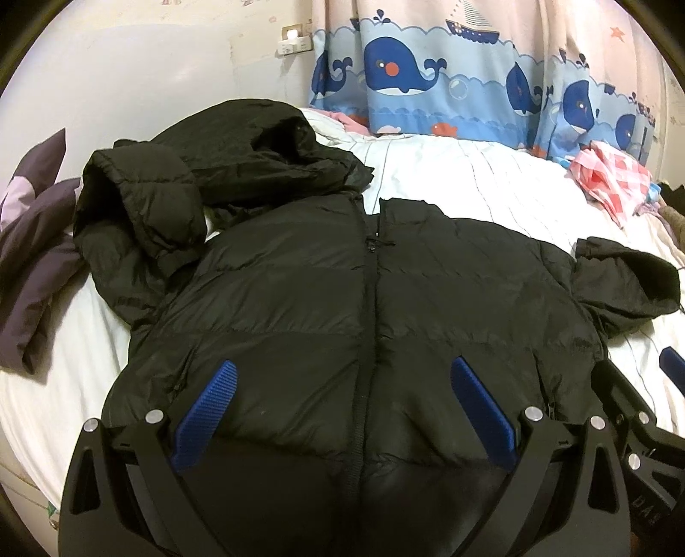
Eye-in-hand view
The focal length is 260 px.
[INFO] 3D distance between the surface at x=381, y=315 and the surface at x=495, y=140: 92.9 centimeters
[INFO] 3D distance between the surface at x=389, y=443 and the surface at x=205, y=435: 9.4 centimeters
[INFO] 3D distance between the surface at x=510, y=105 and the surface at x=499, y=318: 95.1 centimeters
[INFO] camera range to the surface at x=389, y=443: 12.3 centimeters
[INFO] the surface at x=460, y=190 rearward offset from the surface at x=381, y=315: 29.6 centimeters
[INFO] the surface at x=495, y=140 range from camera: 73.8 centimeters
